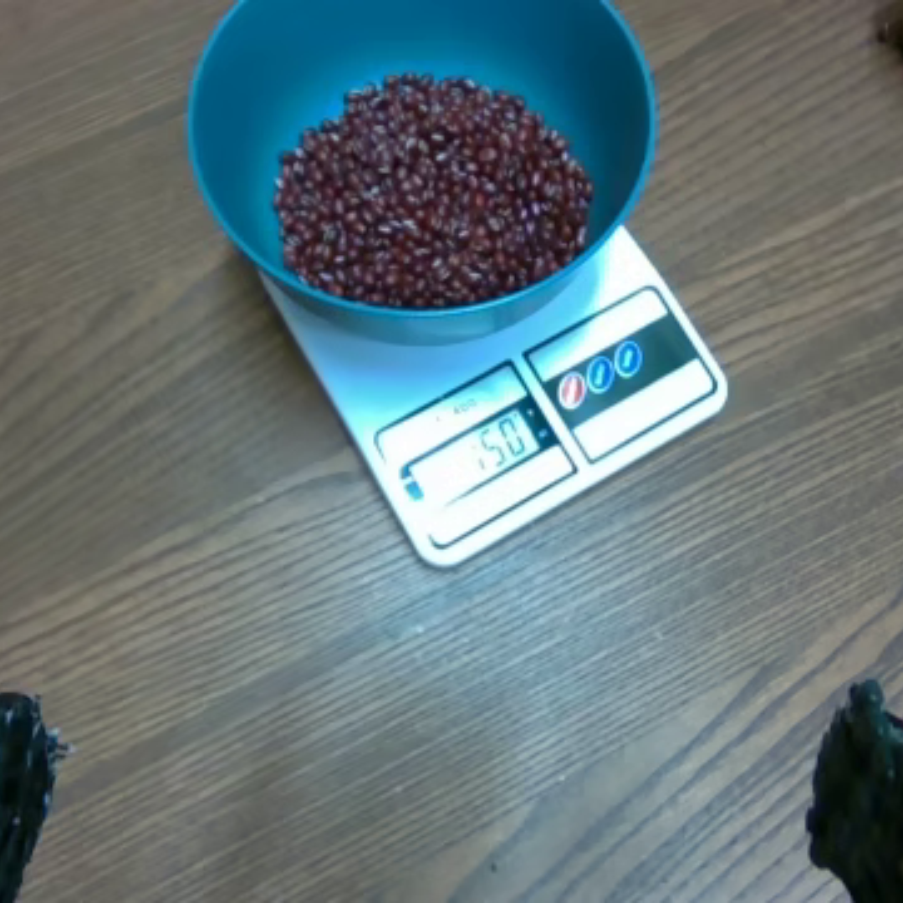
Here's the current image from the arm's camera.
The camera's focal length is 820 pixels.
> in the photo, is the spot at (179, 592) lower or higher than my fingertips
The spot at (179, 592) is higher in the photo.
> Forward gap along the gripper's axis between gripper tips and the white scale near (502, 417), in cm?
Something like 24.4 centimetres.
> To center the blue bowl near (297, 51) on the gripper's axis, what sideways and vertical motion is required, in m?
The alignment correction needed for the blue bowl near (297, 51) in the gripper frame is 0.062 metres to the left and 0.074 metres up.
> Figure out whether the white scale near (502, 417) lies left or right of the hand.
I'm going with right.
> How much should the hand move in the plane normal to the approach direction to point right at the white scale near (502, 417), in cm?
The gripper should go 2.3 centimetres to the right and 6.5 centimetres down.
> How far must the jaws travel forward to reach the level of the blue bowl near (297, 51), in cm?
The blue bowl near (297, 51): 30.3 centimetres.
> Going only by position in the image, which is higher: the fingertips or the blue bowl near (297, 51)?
In the image, the blue bowl near (297, 51) appears higher than the fingertips.
